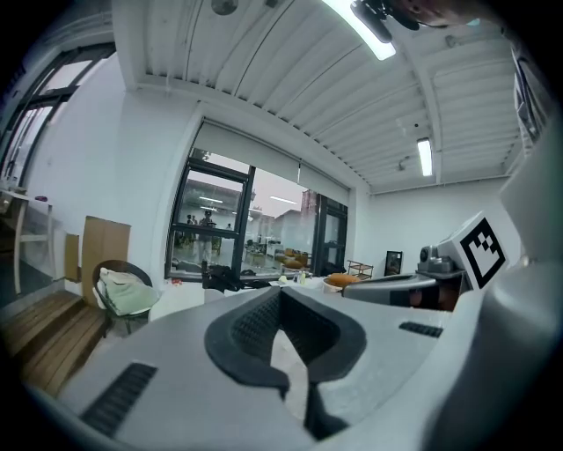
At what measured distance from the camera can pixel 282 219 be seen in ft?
7.523

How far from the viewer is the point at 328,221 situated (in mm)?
2964

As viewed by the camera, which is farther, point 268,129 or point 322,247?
point 322,247

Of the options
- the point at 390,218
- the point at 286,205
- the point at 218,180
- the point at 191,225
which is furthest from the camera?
the point at 390,218

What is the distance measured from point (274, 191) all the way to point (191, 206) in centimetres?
127.2

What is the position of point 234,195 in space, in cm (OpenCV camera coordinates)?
(-63.6, -38.9, 180.6)

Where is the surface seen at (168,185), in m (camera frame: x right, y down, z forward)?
(-1.136, -0.381, 1.102)

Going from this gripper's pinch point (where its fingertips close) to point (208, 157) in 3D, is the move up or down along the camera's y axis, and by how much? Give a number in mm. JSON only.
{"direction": "up", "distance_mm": 946}

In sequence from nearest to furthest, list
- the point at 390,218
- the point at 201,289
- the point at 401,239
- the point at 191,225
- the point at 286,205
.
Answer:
the point at 201,289 → the point at 191,225 → the point at 286,205 → the point at 401,239 → the point at 390,218

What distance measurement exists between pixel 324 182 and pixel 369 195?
6.495ft

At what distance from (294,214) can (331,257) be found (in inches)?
61.30

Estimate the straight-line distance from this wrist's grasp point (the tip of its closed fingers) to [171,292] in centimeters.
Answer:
136.0

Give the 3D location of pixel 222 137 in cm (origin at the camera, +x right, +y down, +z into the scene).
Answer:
(-80.5, -119.3, 160.0)

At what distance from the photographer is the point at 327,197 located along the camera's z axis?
2.830 meters

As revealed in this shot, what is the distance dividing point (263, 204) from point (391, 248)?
11.163 feet

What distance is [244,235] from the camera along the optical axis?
70.73 inches

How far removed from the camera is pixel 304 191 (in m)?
2.586

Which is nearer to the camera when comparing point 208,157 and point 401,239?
point 208,157

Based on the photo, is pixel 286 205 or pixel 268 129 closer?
pixel 268 129

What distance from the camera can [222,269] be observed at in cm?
171.5

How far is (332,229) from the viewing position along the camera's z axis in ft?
9.996

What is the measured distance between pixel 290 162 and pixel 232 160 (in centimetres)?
100.5

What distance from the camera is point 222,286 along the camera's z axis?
1.398 m

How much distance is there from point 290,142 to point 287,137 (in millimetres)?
107

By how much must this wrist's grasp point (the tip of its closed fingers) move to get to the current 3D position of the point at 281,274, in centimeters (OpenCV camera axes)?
(3.7, 87.2, 216.3)

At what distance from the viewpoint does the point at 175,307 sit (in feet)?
2.736

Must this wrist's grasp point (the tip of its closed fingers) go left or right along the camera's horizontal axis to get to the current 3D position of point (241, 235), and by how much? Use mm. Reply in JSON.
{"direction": "left", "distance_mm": 528}
